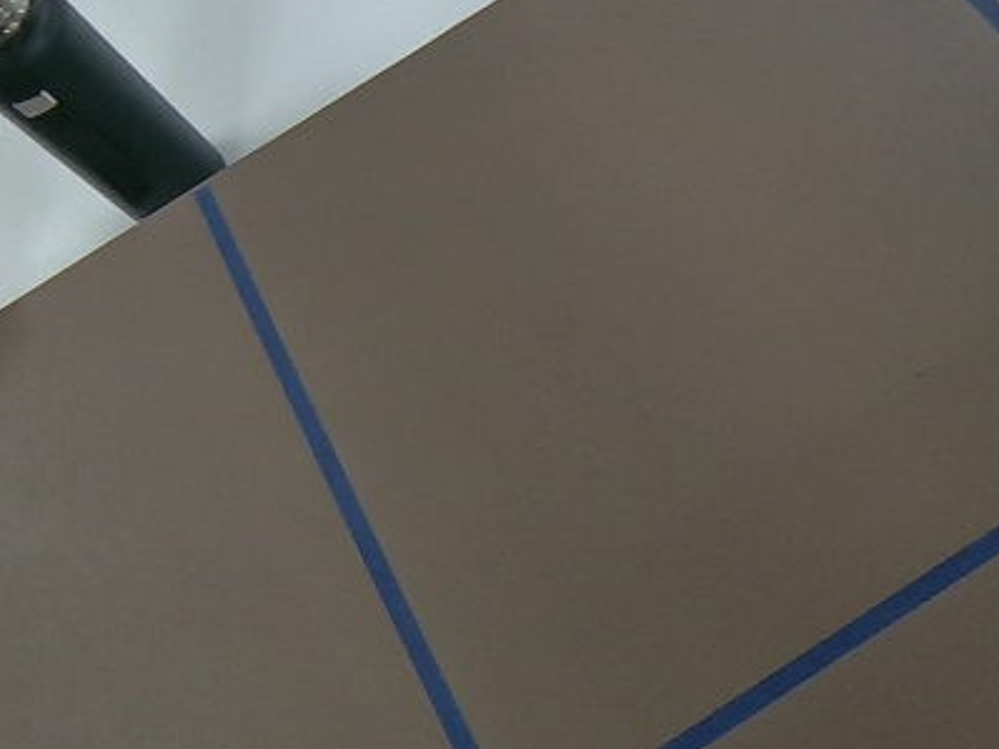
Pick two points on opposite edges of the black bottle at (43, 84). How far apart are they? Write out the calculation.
True span ≈ 6.4 cm
Endpoints: (9, 119), (94, 34)
Span in the image = √((94 − 9)² + (119 − 34)²) = 120 px
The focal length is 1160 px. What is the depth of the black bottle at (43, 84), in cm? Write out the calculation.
Depth = focal length × true span / span in the image = 1160 × 6.4 / 120 = 61.9 cm
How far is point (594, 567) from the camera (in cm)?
52.8
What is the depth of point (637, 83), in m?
0.622
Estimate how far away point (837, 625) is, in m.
0.497
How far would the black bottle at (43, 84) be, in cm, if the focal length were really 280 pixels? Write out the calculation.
Depth = focal length × true span / span in the image = 280 × 6.4 / 120 = 14.9 cm
